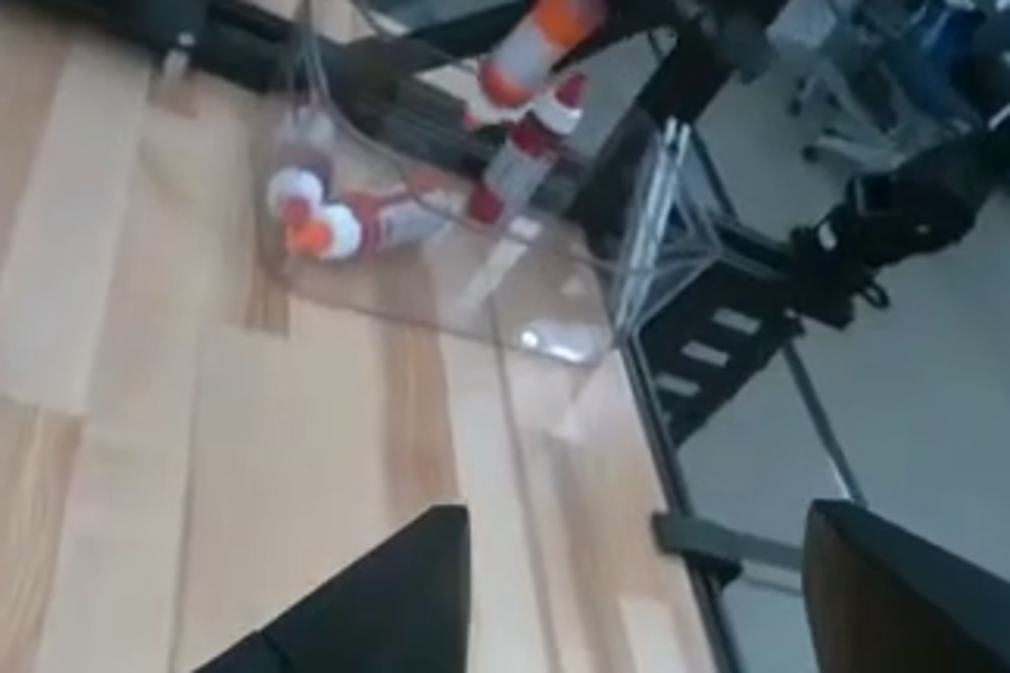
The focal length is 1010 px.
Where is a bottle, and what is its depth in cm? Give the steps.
Location: (500, 191)
Opposite edges: (483, 222), (582, 74)
Size in pixels = sqrt((582 - 483)^2 + (222 - 74)^2) = 178 px
Actual size ≈ 11.8 cm
Distance = focal length * actual size / size in pixels = 1010 * 11.8 / 178 = 67.0 cm
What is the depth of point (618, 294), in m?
0.712
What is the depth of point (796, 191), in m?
3.797
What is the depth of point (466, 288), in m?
0.623
